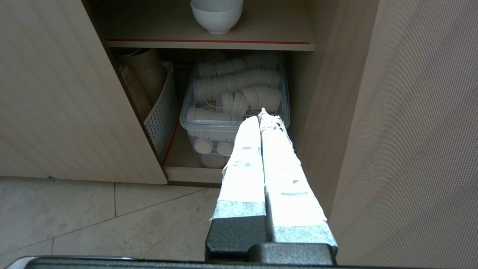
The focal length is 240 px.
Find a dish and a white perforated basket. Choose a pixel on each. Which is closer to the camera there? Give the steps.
Dish: at (217, 15), depth ≈ 50.7 cm
White perforated basket: at (162, 108), depth ≈ 79.8 cm
Depths: 50.7 < 79.8
Answer: dish
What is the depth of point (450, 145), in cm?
19.0
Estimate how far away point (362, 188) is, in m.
0.330
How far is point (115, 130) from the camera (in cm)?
61.0
